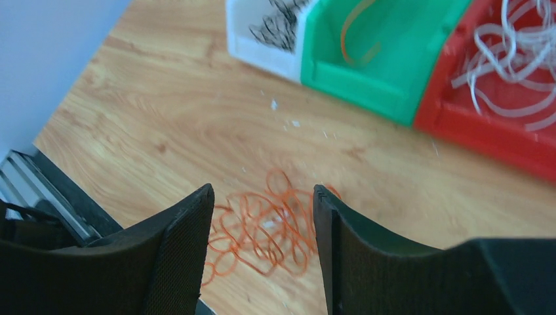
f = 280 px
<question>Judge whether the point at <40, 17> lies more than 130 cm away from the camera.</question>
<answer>no</answer>
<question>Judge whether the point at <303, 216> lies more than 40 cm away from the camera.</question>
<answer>no</answer>
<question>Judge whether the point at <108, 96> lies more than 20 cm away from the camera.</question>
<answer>yes</answer>
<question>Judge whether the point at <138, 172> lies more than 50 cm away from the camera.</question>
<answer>no</answer>
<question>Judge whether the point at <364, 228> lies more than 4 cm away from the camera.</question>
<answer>yes</answer>
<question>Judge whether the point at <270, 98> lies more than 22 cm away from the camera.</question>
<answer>yes</answer>
